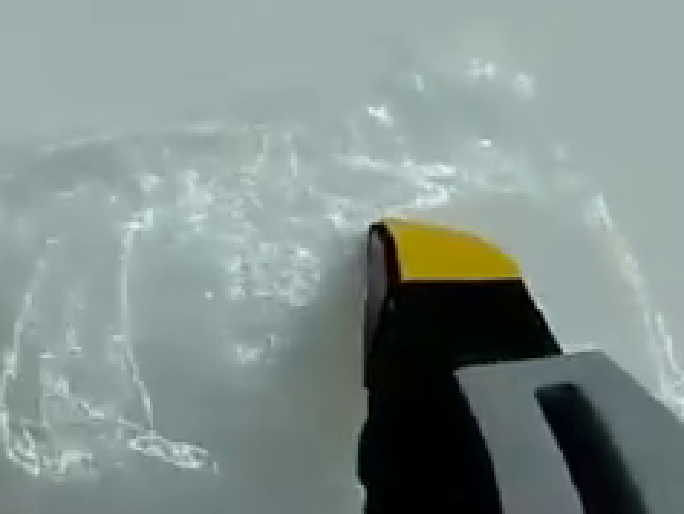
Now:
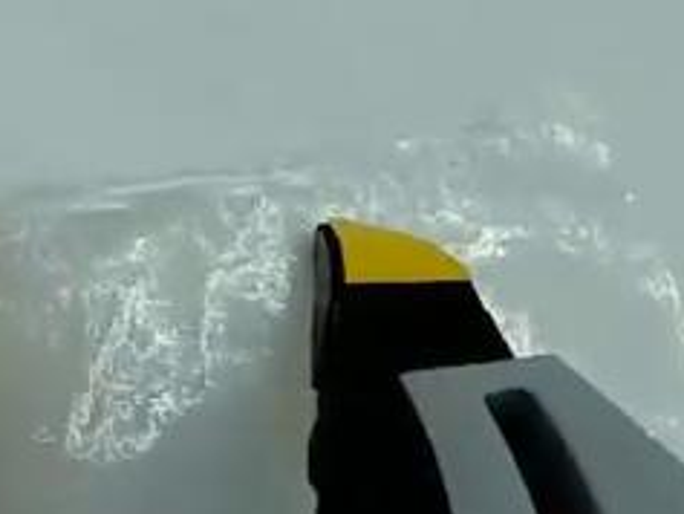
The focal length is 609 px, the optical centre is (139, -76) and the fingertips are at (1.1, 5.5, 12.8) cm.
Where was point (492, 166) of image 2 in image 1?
[410, 104]
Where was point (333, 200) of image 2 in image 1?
[244, 149]
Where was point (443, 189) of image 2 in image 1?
[353, 130]
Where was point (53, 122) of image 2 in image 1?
out of view
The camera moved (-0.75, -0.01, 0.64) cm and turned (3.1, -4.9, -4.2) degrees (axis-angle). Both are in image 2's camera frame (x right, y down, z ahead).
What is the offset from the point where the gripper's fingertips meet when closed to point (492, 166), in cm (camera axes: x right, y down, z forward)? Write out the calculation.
Match in image 1: (410, 104)
Lens distortion: too large to triangulate
Estimated depth ≈ 13.7 cm
Right of the camera ≈ 9.6 cm
Down from the camera ≈ 6.6 cm
Offset = (right, down, depth) - fingertips = (9.6, 6.6, 13.7) - (1.1, 5.5, 12.8) = (8.5, 1.1, 0.9) cm
Between the fingers? no
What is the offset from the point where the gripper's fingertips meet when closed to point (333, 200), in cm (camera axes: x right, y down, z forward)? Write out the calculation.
Match in image 1: (244, 149)
Lens distortion: too large to triangulate
Estimated depth ≈ 13.3 cm
Right of the camera ≈ 4.7 cm
Down from the camera ≈ 6.8 cm
Offset = (right, down, depth) - fingertips = (4.7, 6.8, 13.3) - (1.1, 5.5, 12.8) = (3.6, 1.3, 0.5) cm
Between the fingers? maybe
